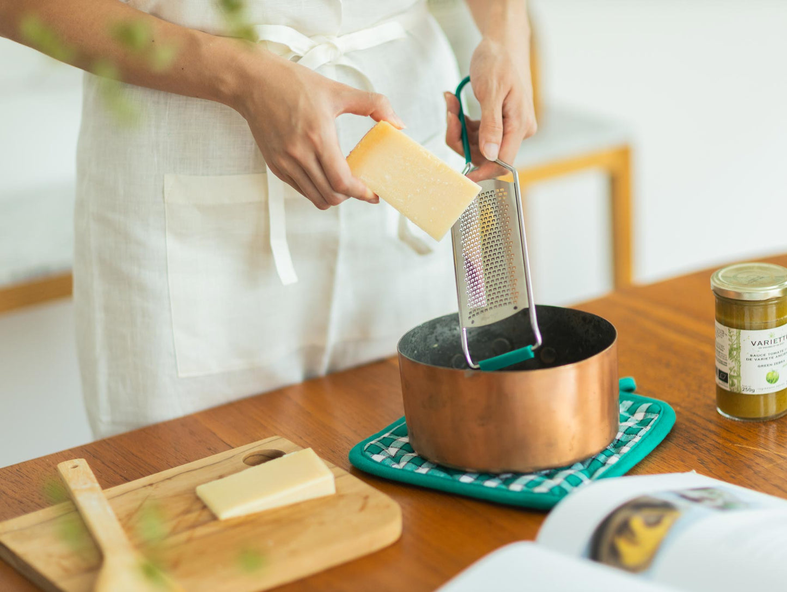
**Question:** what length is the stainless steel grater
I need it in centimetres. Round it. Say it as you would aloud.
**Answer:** twenty-four centimetres

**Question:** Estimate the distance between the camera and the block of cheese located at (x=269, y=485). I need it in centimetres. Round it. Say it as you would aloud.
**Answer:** ninety-four centimetres

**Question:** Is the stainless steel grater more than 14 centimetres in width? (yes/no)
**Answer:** no

